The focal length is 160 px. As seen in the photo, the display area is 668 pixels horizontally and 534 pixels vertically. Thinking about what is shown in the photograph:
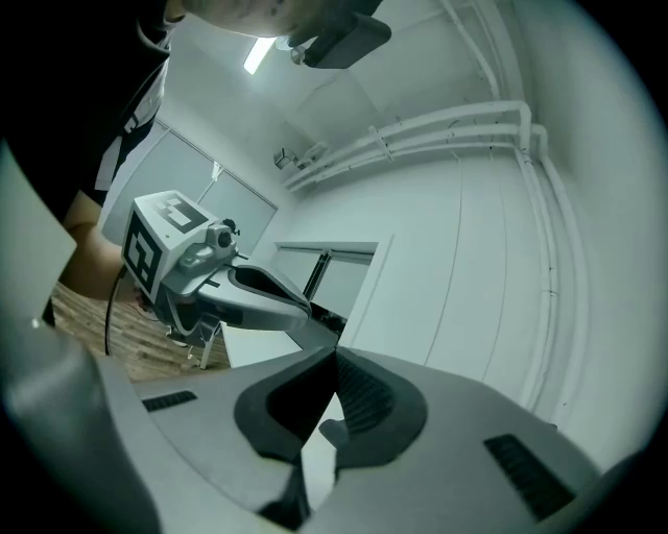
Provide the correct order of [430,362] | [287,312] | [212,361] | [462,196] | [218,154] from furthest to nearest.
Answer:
[218,154] > [212,361] > [462,196] > [430,362] > [287,312]

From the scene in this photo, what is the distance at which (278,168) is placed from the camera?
8.202 ft

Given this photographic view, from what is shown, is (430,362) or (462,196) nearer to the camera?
(430,362)

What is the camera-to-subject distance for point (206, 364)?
125.7 centimetres

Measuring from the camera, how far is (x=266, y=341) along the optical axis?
3.166ft

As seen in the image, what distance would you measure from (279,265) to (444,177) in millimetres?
2366

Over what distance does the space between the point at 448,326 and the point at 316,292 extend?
4.281 ft

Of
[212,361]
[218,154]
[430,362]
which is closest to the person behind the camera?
[430,362]

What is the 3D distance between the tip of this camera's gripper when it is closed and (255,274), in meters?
0.118

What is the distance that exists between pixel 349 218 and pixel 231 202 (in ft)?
6.637

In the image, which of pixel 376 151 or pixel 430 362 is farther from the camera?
pixel 376 151

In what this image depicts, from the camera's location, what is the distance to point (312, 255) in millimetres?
1998

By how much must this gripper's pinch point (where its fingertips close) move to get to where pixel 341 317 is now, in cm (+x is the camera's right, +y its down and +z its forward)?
(5.3, 41.9, 129.3)

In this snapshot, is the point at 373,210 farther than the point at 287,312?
Yes

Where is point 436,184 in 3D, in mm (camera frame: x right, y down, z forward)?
(833, -683, 1103)

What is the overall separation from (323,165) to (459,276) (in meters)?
1.954

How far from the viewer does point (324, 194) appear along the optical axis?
7.214ft

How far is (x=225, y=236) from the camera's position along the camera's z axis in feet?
0.492

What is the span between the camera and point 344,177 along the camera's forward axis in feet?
6.699

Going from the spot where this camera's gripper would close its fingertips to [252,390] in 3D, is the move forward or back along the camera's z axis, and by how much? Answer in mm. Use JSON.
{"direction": "back", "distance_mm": 54}

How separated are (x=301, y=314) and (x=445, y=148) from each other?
5.682ft

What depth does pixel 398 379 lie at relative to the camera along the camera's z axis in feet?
0.207

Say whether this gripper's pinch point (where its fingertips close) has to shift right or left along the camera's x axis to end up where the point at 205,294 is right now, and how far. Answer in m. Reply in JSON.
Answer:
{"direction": "left", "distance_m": 0.107}

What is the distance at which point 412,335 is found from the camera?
0.840 meters

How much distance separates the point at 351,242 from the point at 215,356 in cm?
210.0

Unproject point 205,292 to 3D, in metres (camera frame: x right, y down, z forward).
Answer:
(-0.114, 0.023, 0.113)

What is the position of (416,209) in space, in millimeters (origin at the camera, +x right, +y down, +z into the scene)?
(641, -455, 1146)
